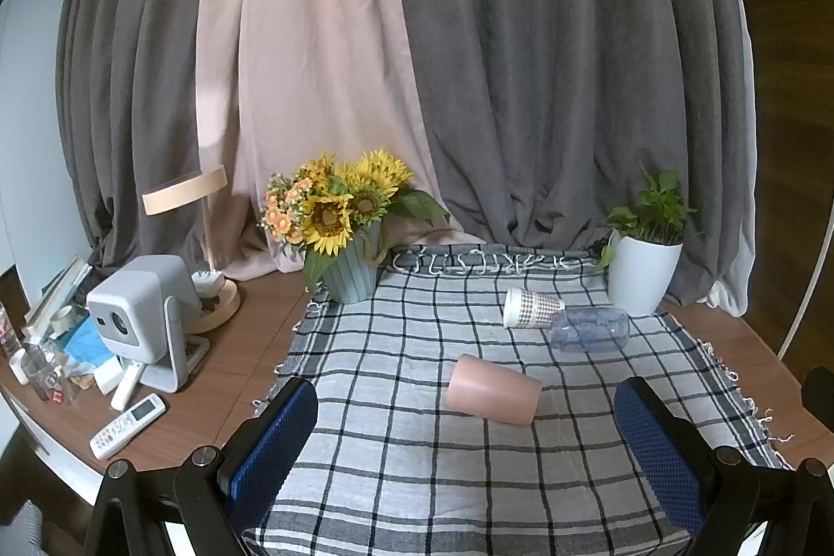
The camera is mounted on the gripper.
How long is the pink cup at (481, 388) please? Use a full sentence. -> The maximum extent of the pink cup at (481, 388) is roughly 10.4cm.
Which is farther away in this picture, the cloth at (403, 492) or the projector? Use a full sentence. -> Of the cloth at (403, 492) and the projector, the more distant from the viewpoint is the projector.
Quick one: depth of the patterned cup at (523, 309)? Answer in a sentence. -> The distance from the camera to the patterned cup at (523, 309) comes out to 56.4cm.
